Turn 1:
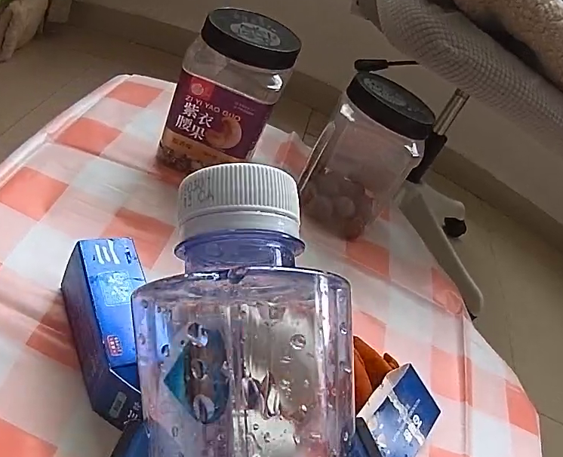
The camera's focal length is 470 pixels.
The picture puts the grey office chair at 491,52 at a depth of 0.490 m.
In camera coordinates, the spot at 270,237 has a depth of 0.112 m.
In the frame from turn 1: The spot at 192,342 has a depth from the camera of 0.093 m.
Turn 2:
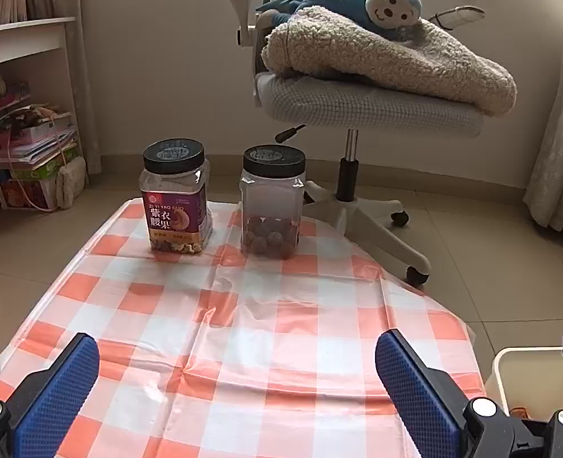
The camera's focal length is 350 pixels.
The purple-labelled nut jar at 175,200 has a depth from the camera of 0.495 m.
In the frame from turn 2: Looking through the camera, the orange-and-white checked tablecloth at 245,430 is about 0.309 m away.
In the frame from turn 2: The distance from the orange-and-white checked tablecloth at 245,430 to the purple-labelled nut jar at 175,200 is 0.334 m.
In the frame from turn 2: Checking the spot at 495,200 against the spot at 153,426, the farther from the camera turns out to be the spot at 495,200.
